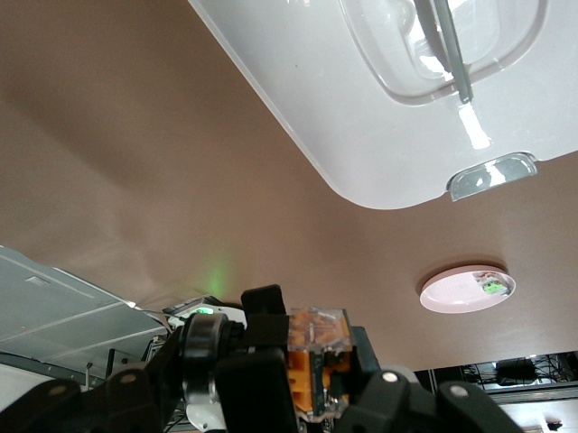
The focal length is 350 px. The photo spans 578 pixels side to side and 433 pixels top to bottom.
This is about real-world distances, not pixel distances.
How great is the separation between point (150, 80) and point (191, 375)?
0.354 metres

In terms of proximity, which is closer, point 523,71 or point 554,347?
point 523,71

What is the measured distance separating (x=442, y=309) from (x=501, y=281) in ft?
0.479

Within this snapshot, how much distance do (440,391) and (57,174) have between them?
0.559 metres

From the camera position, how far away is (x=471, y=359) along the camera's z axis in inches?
41.39

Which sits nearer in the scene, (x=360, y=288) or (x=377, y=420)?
(x=377, y=420)

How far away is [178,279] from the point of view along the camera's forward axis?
0.722m

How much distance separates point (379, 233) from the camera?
0.583m

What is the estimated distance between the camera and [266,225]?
574 mm

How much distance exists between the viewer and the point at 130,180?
0.504 metres

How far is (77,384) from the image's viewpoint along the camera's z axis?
108 millimetres

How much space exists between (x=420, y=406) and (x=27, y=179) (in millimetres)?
598

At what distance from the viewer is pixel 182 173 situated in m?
0.490

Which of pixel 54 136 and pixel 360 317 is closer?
pixel 54 136

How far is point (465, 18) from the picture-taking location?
0.191 m

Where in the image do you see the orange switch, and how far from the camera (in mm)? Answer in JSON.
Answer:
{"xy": [317, 346], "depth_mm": 124}

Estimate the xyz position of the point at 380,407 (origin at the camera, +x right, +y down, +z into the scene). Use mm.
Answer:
(24, 50, 94)

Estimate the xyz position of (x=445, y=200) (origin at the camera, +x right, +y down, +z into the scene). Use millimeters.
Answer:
(228, -29, 518)
